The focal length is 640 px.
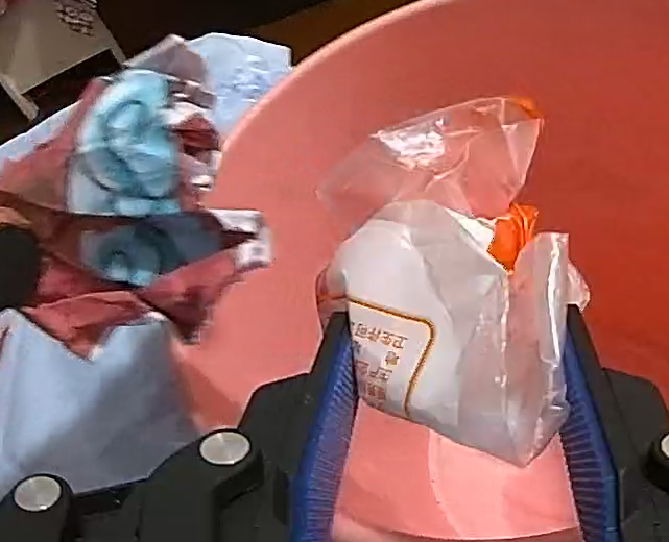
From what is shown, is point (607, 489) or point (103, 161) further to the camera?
point (103, 161)

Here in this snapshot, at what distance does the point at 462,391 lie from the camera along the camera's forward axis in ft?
0.33

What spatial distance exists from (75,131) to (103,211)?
0.02 metres

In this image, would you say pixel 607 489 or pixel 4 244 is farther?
pixel 4 244

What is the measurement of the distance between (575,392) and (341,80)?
20.0 cm

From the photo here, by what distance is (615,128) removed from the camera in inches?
10.42

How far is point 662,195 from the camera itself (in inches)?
10.66

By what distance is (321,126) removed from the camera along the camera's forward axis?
0.878ft

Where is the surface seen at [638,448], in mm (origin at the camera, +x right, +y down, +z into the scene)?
(40, 26, 79)

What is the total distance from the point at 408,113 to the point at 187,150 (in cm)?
15.9

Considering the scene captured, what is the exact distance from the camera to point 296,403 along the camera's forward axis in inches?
3.89

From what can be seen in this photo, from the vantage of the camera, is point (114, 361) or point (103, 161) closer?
point (103, 161)

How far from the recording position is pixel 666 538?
0.209 feet

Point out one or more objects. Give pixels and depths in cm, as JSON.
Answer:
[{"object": "wad", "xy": [128, 205], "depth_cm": 13.6}]

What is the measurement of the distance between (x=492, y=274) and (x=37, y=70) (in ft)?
5.76

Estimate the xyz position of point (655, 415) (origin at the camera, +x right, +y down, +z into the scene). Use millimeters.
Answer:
(47, 23, 86)

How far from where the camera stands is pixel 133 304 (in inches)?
5.83

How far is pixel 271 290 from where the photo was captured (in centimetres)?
25.5
